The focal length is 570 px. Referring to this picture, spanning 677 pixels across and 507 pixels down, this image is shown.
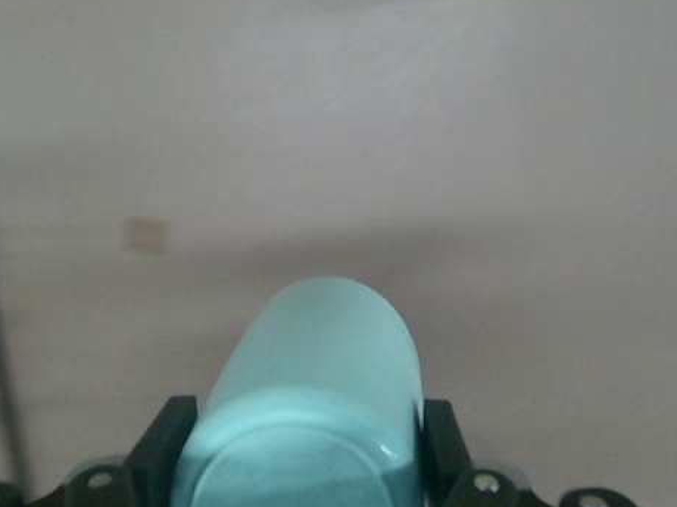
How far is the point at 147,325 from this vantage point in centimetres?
42.4

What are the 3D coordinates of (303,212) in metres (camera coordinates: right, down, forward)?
(-0.024, -0.030, 0.404)

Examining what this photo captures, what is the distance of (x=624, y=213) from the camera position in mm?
395

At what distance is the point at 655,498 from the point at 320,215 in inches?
13.14

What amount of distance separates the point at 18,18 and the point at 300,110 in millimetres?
205

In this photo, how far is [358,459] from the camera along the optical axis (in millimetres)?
123

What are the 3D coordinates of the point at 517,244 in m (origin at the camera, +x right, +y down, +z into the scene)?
(0.127, -0.007, 0.402)

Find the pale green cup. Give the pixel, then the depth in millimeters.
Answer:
(303,451), 123 millimeters

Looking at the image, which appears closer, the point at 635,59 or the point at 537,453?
the point at 635,59

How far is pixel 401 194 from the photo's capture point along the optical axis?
0.399m

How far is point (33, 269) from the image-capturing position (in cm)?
41.9

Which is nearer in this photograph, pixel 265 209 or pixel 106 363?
pixel 265 209

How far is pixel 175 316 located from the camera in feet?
1.385

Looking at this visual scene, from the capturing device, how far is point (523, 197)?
0.395m

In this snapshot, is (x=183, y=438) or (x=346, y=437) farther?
(x=183, y=438)

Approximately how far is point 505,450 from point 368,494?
1.134 ft

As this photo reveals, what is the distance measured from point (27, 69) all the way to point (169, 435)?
0.354 metres

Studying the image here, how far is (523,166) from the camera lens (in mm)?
391
